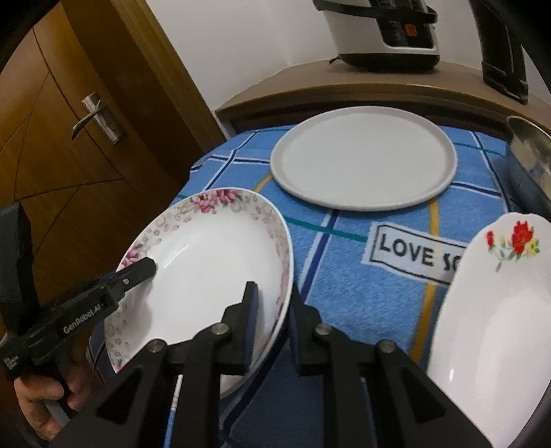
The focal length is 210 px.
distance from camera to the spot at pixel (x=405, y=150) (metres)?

0.165 m

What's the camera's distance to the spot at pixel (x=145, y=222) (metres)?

0.494 m

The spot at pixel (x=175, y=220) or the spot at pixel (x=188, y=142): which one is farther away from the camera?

the spot at pixel (x=188, y=142)

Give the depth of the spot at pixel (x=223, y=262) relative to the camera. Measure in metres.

0.150 m

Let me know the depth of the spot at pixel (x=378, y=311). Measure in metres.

0.100 m

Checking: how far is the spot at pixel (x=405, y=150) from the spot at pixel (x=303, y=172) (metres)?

0.110 m

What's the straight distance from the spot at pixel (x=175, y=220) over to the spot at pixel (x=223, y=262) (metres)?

0.073 m

